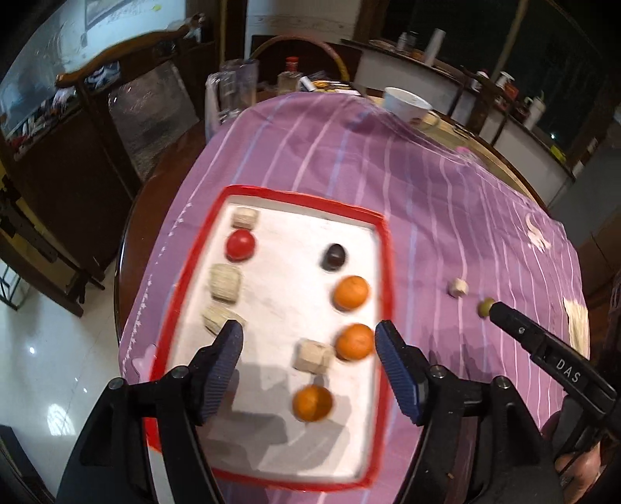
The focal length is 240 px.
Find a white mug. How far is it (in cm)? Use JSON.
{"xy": [404, 104], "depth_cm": 35.4}
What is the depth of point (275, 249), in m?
0.26
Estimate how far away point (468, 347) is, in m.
0.23
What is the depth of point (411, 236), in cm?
29.7
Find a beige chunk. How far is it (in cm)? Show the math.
Location: (225, 277)
Edges: (223, 300), (227, 264)
Apparent size = √((227 - 223)² + (300 - 264)²) = 36 px
Actual size ≈ 3.4 cm
Depth = focal length · actual size / apparent size = 240 · 3.4 / 36 = 22.7 cm
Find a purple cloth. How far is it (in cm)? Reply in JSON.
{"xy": [456, 221], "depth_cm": 34.0}
